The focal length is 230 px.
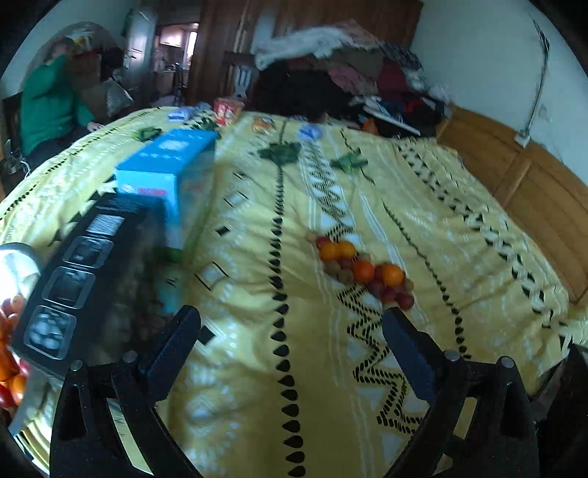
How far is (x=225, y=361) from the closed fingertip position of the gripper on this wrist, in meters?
0.143

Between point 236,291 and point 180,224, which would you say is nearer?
point 180,224

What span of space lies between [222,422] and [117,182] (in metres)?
0.270

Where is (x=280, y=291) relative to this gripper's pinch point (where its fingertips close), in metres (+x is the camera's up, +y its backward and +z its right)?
(-0.026, -0.158, -0.017)

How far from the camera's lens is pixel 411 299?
0.334 meters

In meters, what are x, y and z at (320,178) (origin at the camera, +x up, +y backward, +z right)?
(0.192, -0.629, 0.076)

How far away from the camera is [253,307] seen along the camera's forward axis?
0.266m

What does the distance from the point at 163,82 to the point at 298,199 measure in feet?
15.105

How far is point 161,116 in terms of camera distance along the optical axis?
80.7 centimetres

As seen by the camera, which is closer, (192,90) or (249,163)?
(249,163)

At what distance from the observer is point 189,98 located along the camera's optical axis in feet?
5.147

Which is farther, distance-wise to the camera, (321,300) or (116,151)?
(116,151)

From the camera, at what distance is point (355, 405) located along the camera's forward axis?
0.659ft

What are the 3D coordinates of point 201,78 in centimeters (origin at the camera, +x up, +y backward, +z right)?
(146.6, -147.1, -80.9)

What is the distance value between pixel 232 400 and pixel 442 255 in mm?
527

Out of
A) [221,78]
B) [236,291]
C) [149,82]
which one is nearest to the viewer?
[236,291]

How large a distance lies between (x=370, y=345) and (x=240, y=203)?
336 millimetres

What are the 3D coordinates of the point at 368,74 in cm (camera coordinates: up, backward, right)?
(113.0, -112.1, 49.2)

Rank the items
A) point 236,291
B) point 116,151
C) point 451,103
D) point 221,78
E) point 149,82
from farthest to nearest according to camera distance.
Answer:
point 149,82 > point 221,78 > point 451,103 > point 116,151 > point 236,291

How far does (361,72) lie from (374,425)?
166.6 centimetres

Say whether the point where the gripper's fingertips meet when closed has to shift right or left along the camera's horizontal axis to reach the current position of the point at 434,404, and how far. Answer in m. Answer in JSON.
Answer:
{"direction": "right", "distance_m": 0.040}

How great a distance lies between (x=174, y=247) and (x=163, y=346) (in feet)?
0.676

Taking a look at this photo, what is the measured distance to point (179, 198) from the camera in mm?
215

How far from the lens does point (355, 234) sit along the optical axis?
433 mm

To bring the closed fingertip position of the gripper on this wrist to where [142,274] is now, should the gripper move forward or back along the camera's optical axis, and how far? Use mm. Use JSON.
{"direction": "forward", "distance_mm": 28}

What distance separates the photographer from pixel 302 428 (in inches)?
6.83

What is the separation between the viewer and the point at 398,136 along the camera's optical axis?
4.121 feet
